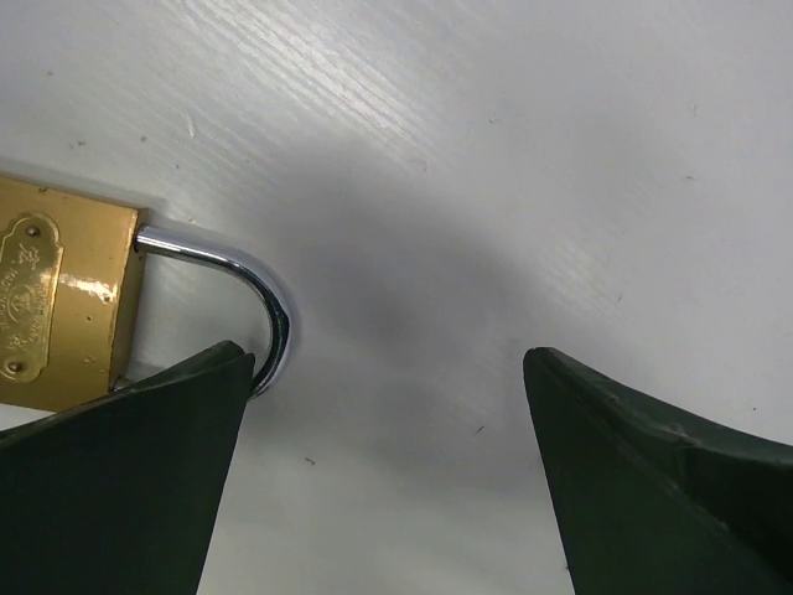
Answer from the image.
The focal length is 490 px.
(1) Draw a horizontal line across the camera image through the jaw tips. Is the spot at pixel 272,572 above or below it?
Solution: Below.
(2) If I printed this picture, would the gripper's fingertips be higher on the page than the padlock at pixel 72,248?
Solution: No.
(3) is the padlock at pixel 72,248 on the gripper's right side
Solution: no
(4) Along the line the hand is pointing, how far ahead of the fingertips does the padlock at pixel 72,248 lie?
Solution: 11 millimeters.
